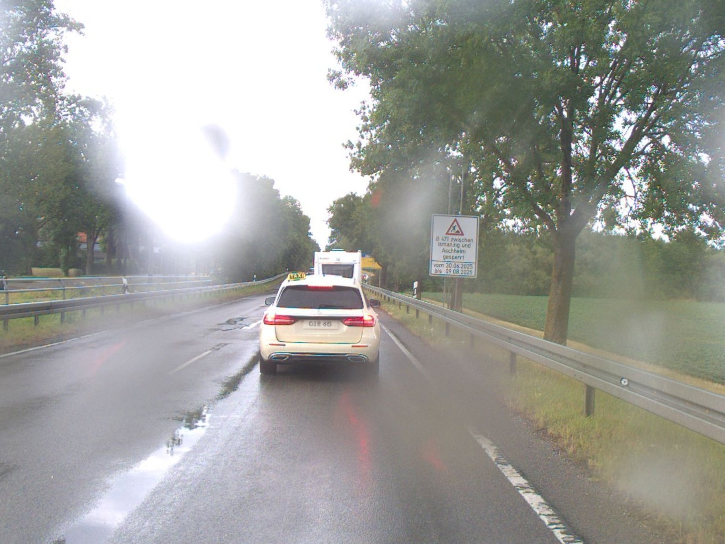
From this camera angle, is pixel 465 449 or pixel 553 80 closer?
pixel 465 449

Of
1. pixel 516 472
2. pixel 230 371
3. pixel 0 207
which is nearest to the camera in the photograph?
pixel 516 472

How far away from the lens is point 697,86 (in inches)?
650

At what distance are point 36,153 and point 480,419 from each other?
59630 millimetres

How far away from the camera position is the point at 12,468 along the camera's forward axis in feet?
21.6

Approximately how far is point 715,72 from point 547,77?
10.7 ft

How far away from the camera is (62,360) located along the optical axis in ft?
48.9

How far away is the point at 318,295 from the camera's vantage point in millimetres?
12097

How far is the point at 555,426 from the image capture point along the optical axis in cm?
822

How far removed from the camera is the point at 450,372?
13.5 meters

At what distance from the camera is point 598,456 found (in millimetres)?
7082

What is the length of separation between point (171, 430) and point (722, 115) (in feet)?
42.9

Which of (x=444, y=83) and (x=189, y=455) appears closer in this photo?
(x=189, y=455)

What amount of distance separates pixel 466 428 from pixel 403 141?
13999 millimetres

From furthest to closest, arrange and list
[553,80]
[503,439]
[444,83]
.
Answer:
[444,83]
[553,80]
[503,439]

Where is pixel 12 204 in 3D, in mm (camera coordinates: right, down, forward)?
(-24857, -4574, 60581)

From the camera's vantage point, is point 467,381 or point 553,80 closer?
point 467,381

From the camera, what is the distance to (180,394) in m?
10.8

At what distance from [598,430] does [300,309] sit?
520 cm

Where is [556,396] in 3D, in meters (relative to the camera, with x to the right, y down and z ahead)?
(2.34, 1.43, 10.20)

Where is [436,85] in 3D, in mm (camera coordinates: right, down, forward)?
(1670, -4048, 19316)

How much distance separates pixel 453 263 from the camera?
3600 cm

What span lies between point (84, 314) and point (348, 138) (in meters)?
21.1
